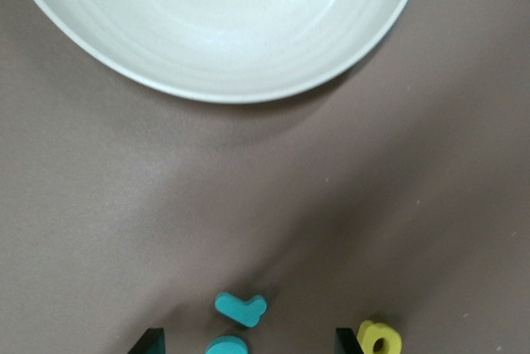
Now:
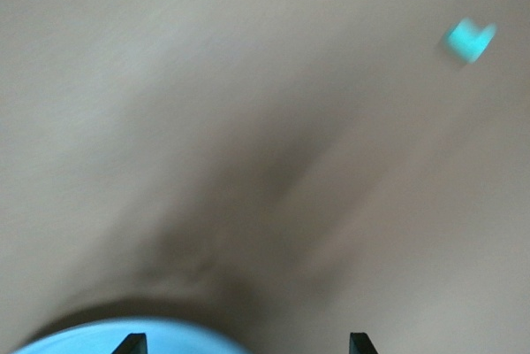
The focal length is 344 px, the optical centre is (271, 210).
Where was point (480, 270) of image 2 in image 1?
out of view
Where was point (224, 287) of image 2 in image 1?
out of view
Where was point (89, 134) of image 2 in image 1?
out of view
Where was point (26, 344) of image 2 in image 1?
out of view
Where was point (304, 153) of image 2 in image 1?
out of view
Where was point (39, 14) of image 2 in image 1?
out of view
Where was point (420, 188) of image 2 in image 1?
out of view
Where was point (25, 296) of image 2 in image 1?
out of view
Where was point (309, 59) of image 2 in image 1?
[42, 341]
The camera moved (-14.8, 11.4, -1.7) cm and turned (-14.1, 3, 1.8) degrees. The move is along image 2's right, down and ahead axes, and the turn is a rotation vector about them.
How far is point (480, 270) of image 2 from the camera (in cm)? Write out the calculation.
In image 1: out of view, so can't triangulate
Estimated depth: about 27.2 cm
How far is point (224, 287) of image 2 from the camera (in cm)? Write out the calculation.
In image 1: out of view, so can't triangulate
Estimated depth: about 22.7 cm
